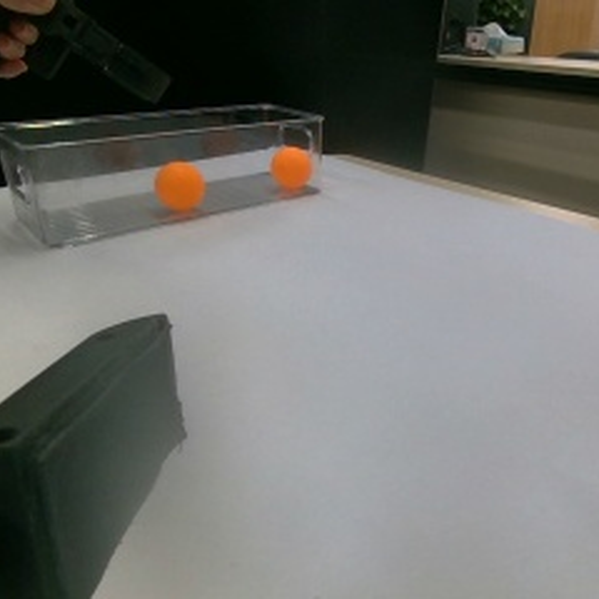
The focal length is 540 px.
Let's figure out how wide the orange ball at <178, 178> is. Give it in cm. Around 3.9 cm
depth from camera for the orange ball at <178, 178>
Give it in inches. Around 16.7 in
